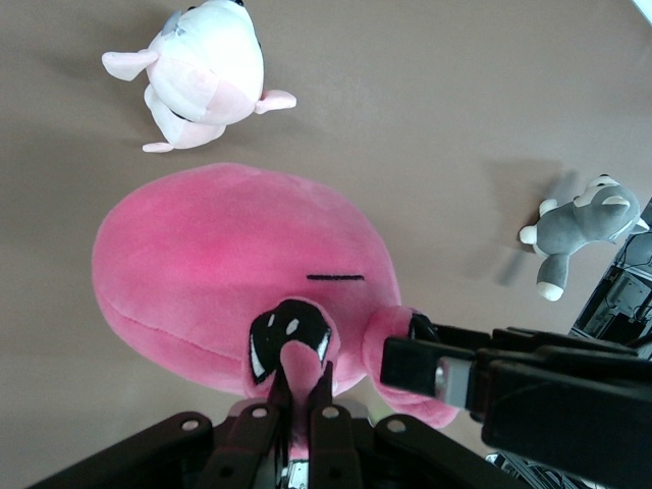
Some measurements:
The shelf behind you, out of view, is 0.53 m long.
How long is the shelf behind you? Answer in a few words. 0.53 m
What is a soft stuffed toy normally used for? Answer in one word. Play
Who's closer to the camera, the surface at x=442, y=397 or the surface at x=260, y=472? surface at x=260, y=472
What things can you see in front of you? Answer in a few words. Three plush toys, black gripper parts, some equipment
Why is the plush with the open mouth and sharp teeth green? It isn't green; the plush with the open mouth and sharp teeth is pink.
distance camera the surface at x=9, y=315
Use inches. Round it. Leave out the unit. 19
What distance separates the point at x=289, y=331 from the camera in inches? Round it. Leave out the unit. 6
